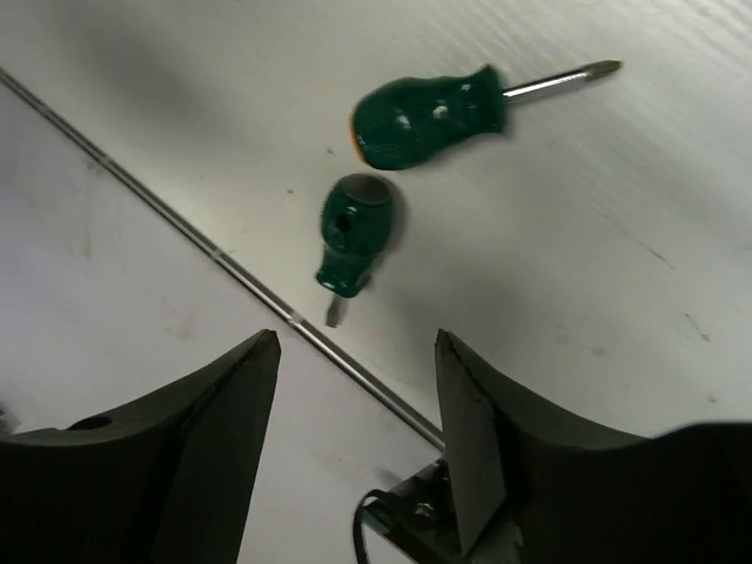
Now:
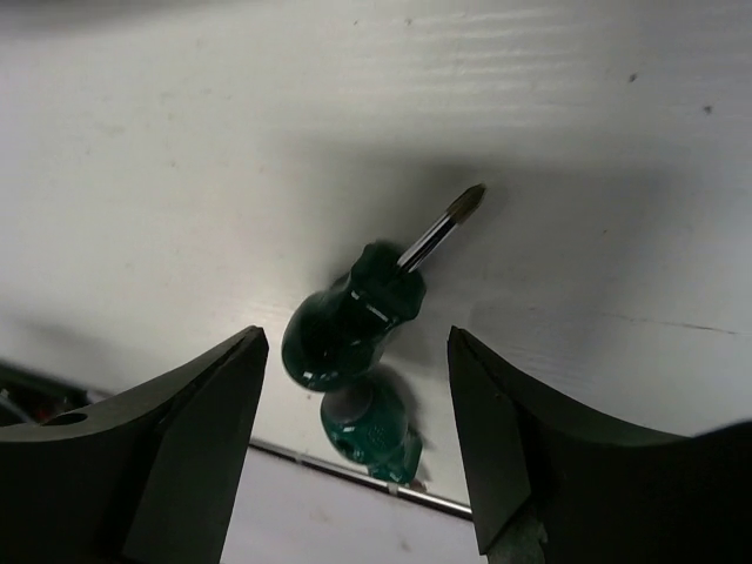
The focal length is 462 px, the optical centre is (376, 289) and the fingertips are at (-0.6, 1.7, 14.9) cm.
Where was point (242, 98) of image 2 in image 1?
out of view
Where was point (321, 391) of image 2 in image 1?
[363, 162]
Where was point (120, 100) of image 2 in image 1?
out of view
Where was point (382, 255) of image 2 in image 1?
[496, 78]
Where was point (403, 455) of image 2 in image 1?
[362, 271]
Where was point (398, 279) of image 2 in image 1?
[501, 101]
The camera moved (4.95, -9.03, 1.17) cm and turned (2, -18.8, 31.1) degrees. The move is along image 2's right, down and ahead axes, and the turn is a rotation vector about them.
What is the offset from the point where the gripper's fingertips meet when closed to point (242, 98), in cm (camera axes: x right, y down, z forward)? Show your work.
In image 1: out of view, so can't triangulate
Estimated depth ≈ 13.5 cm
Right of the camera = (x − centre x) × depth / focal length = (242 − 376) × 13.5 / 462 = -3.9 cm
Down from the camera = (y − centre y) × depth / focal length = (98 − 289) × 13.5 / 462 = -5.6 cm
Offset = (right, down, depth) − fingertips = (-3.9, -5.6, 13.5) − (-0.6, 1.7, 14.9) = (-3.3, -7.3, -1.4) cm
Would the fingertips close on that exact spot? no
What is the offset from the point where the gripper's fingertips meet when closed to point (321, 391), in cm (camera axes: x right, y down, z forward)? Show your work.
In image 1: (363, 162)
Lens distortion: small
Without the rotation = (363, 162) rotated by (-2, 18.8, -31.1) degrees = (449, 161)
Shift in y = 161 − 391 = -230 px
Pixels from centre = 161 − 289 = -128 px
Depth = (focal length × move down − pixels from centre × move ahead) / shift = (462 × (-9.03) − (-128) × 1.17) / (-230) = (-4171.86 − (-149.76)) / (-230) = -4022.1 / (-230) = 17.5 cm
Right of the camera = (x − centre x) × depth / focal length = (321 − 376) × 17.5 / 462 = -2.1 cm
Down from the camera = (y − centre y) × depth / focal length = (391 − 289) × 17.5 / 462 = 3.9 cm
Offset = (right, down, depth) − fingertips = (-2.1, 3.9, 17.5) − (-0.6, 1.7, 14.9) = (-1.5, 2.2, 2.6) cm
Would the fingertips close on that exact spot? no
